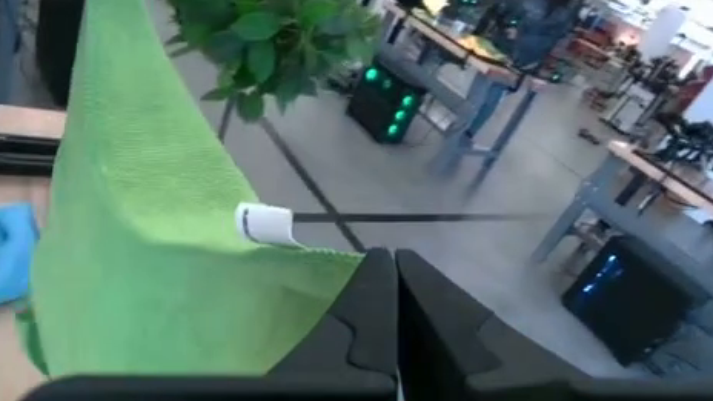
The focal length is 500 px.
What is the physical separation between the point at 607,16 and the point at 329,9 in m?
4.72

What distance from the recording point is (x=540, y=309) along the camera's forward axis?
8.650ft

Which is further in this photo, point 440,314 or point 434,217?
point 434,217

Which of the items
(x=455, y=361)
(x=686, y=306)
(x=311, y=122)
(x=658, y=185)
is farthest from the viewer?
(x=311, y=122)

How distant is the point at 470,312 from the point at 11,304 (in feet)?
1.88

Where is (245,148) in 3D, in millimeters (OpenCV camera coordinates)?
(-666, -313, 2974)

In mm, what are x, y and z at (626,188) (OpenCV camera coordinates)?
(1558, -73, 2955)

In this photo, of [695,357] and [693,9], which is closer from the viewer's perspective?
[695,357]

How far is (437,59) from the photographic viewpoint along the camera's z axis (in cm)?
380.7

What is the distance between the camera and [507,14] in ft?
12.28

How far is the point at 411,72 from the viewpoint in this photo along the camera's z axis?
3789 millimetres

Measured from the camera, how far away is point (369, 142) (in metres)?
3.74

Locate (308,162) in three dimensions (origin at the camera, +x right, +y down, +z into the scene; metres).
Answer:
(-0.299, -0.236, 3.069)

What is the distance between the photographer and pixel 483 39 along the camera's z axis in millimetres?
3739

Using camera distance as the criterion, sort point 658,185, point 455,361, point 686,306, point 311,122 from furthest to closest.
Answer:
point 311,122 → point 658,185 → point 686,306 → point 455,361

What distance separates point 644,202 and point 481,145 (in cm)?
136.5

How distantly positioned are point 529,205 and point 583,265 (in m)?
0.77

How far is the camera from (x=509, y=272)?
2838 millimetres

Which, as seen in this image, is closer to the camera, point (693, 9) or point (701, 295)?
point (701, 295)

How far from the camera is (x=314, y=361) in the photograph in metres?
0.06

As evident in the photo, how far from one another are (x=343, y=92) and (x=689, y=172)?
257.1 cm

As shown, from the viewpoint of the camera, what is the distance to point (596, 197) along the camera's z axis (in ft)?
9.39

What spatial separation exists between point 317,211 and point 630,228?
1.66 m
